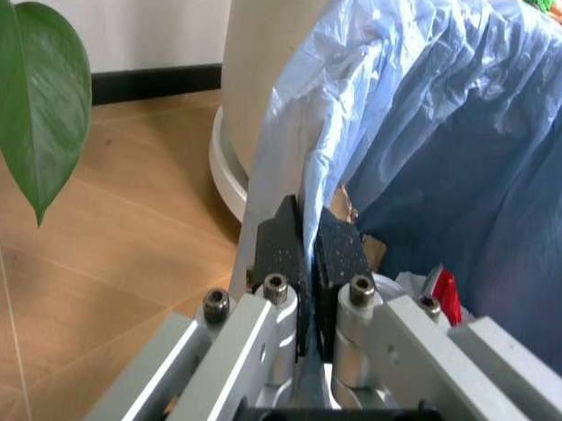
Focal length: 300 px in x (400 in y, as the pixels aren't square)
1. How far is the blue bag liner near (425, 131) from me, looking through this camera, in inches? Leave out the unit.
7.5
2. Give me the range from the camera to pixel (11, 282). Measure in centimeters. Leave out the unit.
42.2
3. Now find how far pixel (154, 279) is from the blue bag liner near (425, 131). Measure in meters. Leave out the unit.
0.456
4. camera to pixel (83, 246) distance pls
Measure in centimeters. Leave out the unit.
48.5
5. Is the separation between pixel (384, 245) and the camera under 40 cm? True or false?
true
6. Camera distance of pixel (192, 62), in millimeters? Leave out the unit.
786
